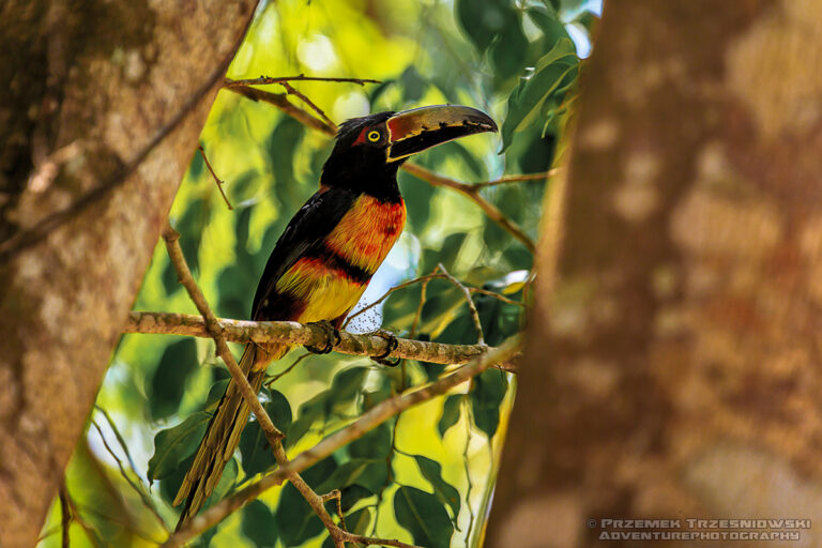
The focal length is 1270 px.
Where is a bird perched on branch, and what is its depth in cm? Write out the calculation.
Location: (329, 256)
Endpoints: (178, 529), (422, 108)
Size in pixels = √((422 - 178)² + (529 - 108)²) = 487 px
True size ≈ 36.0 cm
Depth = focal length × true size / size in pixels = 1270 × 36.0 / 487 = 93.9 cm
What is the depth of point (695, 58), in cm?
46.1
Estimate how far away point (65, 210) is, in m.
0.53
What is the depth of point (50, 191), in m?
0.53
